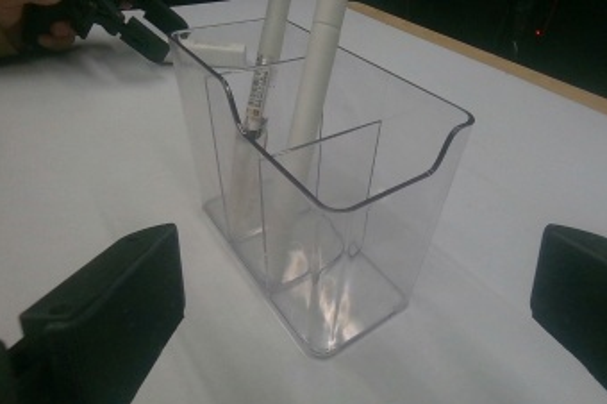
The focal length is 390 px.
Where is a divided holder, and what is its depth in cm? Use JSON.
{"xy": [324, 208], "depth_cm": 11.0}
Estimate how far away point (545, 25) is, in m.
1.801
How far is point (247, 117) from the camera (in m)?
0.185
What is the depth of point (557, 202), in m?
0.264
